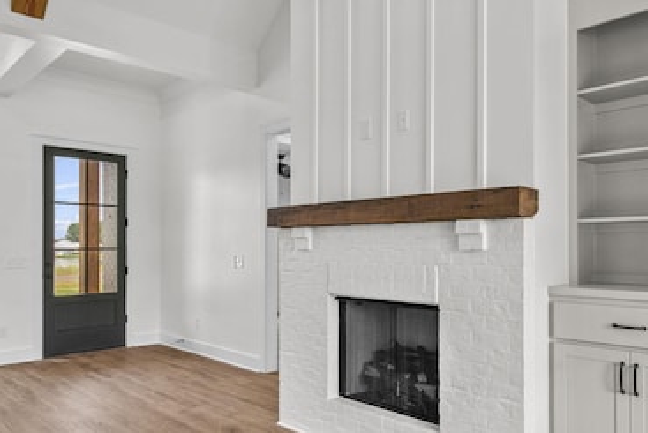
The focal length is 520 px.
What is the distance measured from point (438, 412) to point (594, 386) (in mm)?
854

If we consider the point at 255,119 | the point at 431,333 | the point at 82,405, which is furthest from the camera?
the point at 255,119

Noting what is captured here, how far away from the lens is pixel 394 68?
2.93m

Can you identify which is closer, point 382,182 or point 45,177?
point 382,182

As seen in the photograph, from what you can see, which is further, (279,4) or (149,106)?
(149,106)

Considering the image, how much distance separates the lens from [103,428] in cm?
371

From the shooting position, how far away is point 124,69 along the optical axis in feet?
20.6

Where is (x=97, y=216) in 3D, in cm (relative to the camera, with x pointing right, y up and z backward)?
(-263, -2, -667)

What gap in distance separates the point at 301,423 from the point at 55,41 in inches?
128

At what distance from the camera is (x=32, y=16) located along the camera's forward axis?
13.1 feet

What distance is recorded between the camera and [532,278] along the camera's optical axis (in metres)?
2.32

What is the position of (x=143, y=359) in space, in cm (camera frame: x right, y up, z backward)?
(-191, -156, -592)

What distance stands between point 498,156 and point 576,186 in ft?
1.65

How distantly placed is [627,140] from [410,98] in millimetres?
1197

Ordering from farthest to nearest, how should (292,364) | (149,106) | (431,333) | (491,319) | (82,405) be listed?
(149,106), (82,405), (292,364), (431,333), (491,319)

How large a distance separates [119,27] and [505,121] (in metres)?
3.26

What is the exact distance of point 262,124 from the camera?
527 cm

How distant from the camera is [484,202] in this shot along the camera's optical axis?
2.39 meters

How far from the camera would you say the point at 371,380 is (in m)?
3.22

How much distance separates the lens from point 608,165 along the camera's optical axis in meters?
2.73

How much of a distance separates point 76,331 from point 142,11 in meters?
3.77

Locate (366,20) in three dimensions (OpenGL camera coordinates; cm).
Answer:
(26, 113, -311)

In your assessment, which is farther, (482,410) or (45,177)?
(45,177)
